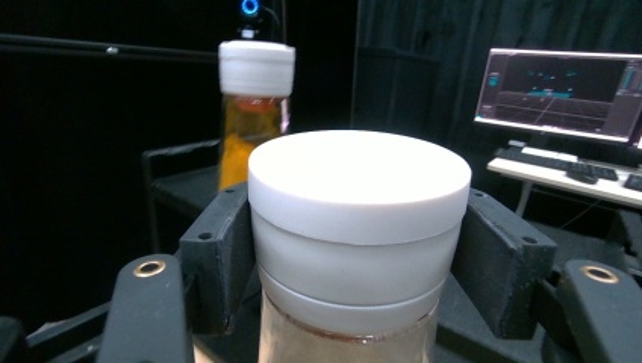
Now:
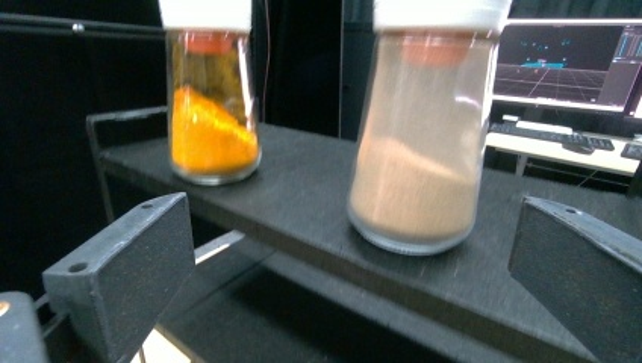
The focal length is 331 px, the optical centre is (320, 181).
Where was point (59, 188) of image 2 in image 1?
[84, 197]
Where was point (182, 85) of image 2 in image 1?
[232, 134]
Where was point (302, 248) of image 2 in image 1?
hidden
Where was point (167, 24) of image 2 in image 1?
[225, 90]
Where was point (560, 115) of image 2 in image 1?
[566, 143]
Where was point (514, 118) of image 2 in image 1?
[520, 144]
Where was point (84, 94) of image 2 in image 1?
[112, 110]
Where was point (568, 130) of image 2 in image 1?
[573, 158]
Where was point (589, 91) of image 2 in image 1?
[594, 121]
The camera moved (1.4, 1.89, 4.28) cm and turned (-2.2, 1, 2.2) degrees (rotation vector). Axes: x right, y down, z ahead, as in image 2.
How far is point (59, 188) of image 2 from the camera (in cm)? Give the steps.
In image 1: (84, 197)
Lens distortion: small
Without the rotation = (84, 197) rotated by (2.2, -1, -2.2) degrees = (76, 194)
Disparity in x = 76 − 59 = 17 px
Pixels from centre = 76 − 320 = -244 px
Depth = (focal length × move right − pixels from centre × move ahead) / disparity = (331 × 1.4 − (-244) × 4.28) / 17 = (463.4 − (-1044.32)) / 17 = 1507.72 / 17 = 88.7 cm
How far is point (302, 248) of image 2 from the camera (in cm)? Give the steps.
In image 1: hidden, so can't triangulate
Estimated depth ≈ 17.3 cm
